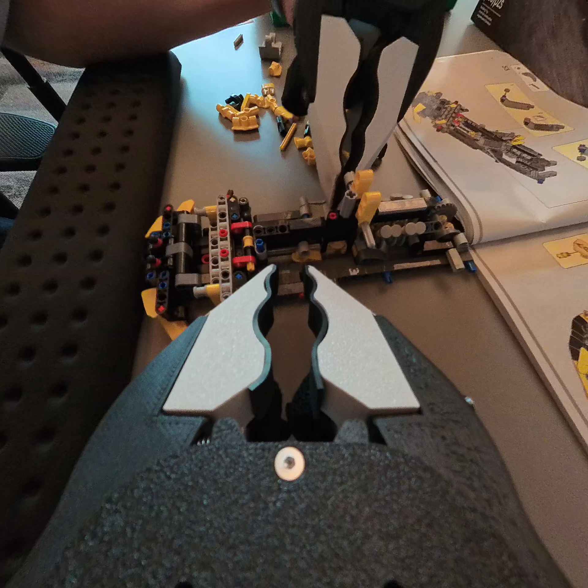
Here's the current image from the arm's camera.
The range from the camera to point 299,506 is 4.4 centimetres.
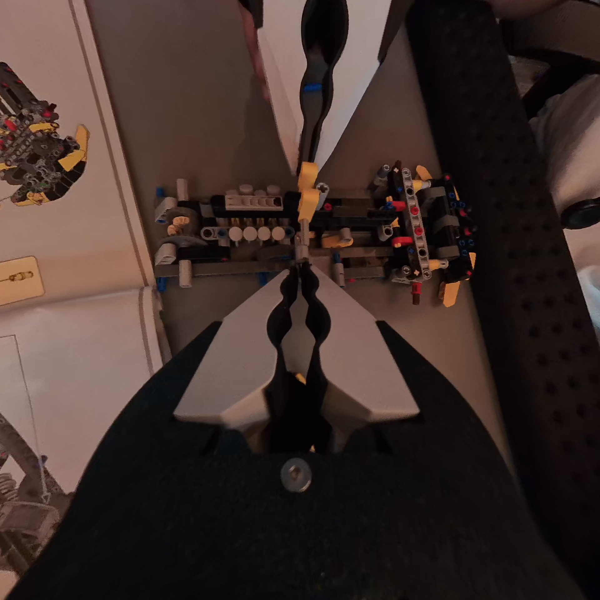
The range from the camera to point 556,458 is 18.1 centimetres.
